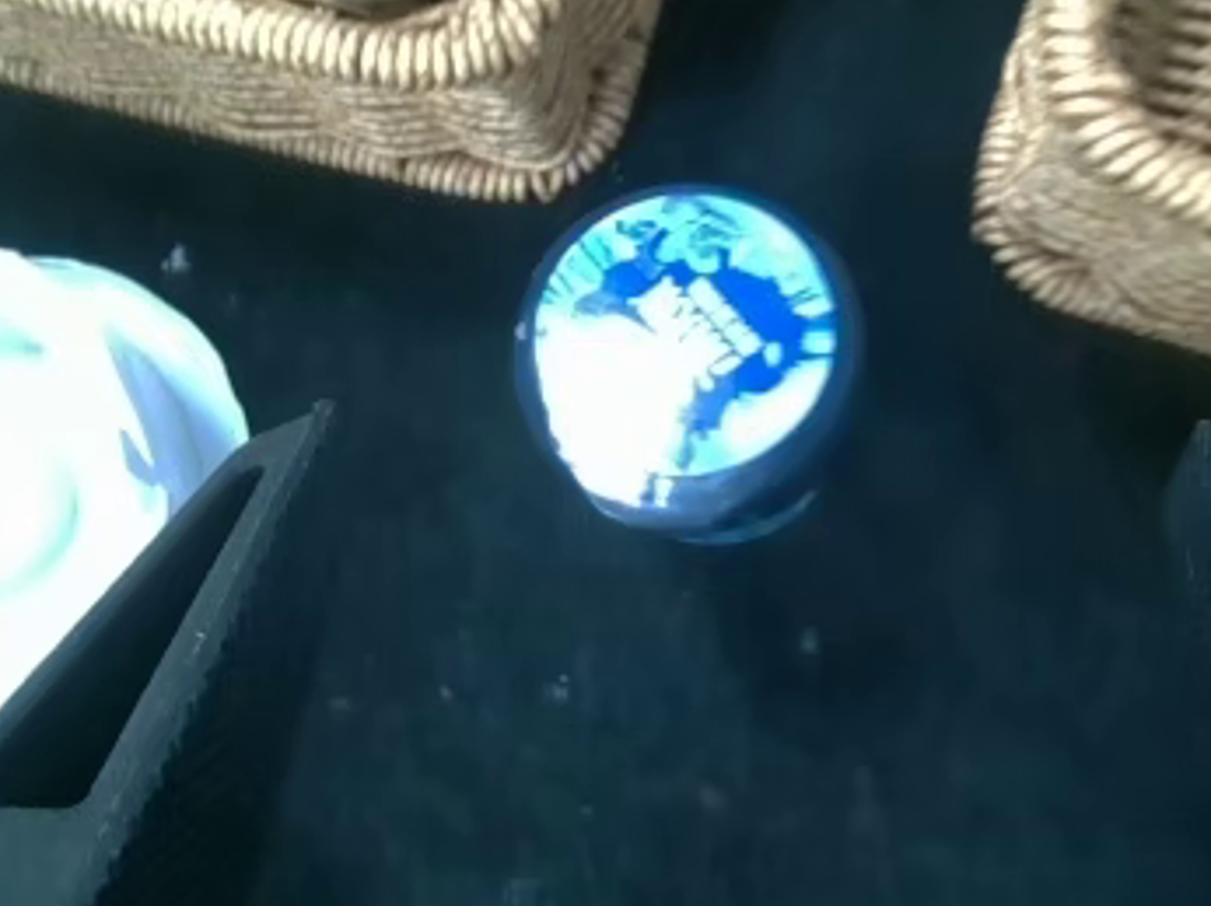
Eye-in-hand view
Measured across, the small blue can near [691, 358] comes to 4 centimeters.
